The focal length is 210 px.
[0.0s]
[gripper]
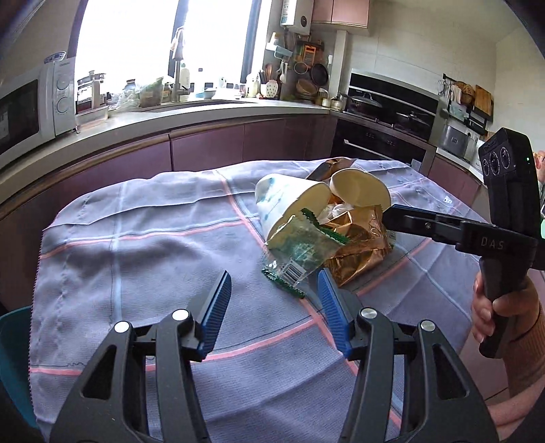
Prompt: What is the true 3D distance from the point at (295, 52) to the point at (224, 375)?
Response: I get 2287 mm.

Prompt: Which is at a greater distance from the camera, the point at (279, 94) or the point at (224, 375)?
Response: The point at (279, 94), I'd say.

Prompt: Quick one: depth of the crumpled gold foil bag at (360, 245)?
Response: Looks like 205 mm.

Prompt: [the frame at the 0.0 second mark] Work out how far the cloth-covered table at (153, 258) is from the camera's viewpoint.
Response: I'd estimate 184 mm.

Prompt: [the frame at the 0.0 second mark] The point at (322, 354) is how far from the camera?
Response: About 135 mm.

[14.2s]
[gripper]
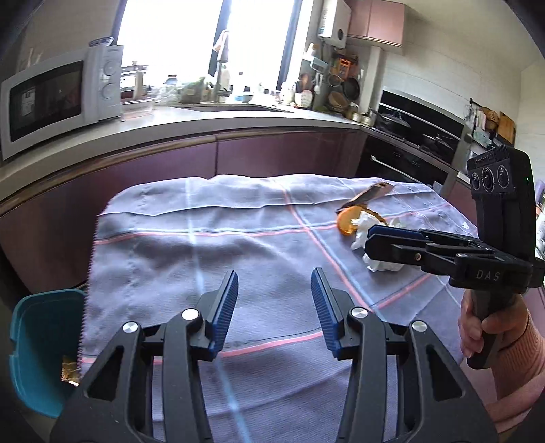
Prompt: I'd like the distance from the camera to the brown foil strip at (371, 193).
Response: Estimated at 312 mm.

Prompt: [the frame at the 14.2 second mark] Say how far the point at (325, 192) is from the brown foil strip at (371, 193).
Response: 107 mm or so.

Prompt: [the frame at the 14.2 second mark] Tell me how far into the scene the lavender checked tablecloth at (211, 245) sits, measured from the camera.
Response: The depth is 230 mm.

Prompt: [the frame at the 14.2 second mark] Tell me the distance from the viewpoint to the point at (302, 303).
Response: 198 mm, roughly.

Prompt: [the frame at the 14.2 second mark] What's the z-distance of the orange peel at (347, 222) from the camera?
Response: I'd estimate 306 mm.

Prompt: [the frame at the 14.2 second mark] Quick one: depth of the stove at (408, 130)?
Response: About 1437 mm.

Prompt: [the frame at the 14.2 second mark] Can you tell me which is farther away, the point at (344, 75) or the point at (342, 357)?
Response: I'd go with the point at (344, 75).

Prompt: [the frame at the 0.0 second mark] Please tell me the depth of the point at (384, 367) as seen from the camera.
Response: It's about 47 mm away.

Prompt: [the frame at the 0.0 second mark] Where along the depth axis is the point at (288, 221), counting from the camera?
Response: I'd say 202 mm.

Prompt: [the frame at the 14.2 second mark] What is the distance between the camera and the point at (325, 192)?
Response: Roughly 402 mm from the viewpoint.

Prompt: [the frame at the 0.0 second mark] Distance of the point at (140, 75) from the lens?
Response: I'd estimate 700 mm.

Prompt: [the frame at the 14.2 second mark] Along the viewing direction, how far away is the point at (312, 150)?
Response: 1086 mm from the camera.

